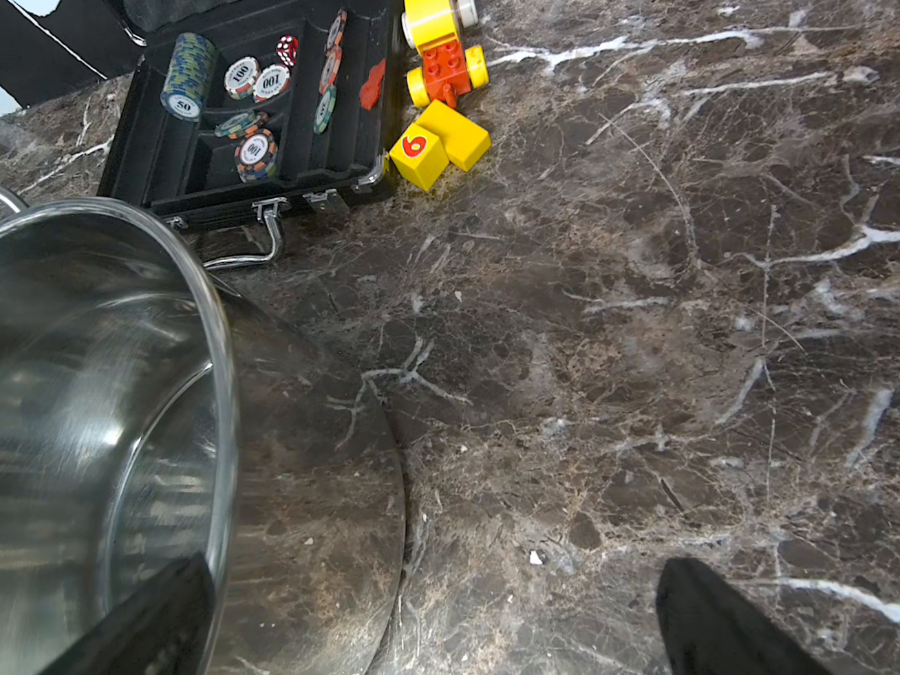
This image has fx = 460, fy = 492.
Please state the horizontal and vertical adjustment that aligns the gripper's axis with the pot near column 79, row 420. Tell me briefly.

Move the gripper 23.4 centimeters left and 11.0 centimeters down.

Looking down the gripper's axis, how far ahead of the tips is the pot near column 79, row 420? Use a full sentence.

The remaining forward travel before the fingers are even with the pot near column 79, row 420 is 18.1 centimeters.

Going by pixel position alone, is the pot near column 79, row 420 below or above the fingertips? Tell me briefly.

The pot near column 79, row 420 appears above the fingertips in the frame.

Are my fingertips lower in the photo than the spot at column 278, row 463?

Yes.

